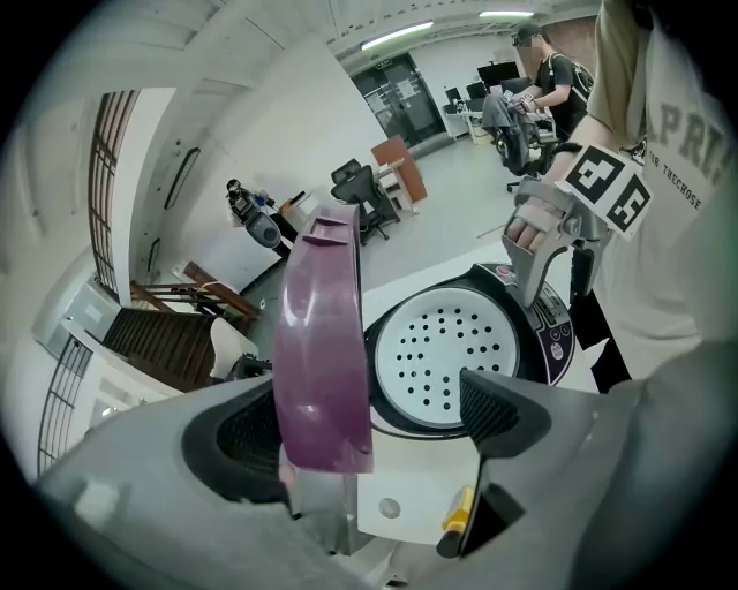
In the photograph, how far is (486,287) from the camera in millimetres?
266

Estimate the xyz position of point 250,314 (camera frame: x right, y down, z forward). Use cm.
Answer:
(-190.5, 39.0, 240.1)

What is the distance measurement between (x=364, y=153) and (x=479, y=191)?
163.2 cm

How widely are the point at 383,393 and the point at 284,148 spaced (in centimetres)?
290.3

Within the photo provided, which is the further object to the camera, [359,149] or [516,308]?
[359,149]

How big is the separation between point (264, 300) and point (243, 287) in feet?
4.59

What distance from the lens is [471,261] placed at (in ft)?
1.79

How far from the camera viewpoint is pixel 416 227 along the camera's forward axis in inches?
82.40

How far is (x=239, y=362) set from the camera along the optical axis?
2.208ft

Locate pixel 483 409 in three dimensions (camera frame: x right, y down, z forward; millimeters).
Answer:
(58, 63, 70)

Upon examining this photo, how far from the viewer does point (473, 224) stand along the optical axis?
64.48 inches

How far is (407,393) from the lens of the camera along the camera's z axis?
0.28 m

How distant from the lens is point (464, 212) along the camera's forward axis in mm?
1811

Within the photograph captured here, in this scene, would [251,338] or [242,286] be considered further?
[242,286]

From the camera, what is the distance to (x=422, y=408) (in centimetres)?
24.7

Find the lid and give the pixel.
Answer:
(323, 346)

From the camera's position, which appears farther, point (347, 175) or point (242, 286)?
point (242, 286)

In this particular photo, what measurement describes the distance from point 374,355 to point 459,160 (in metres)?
3.88
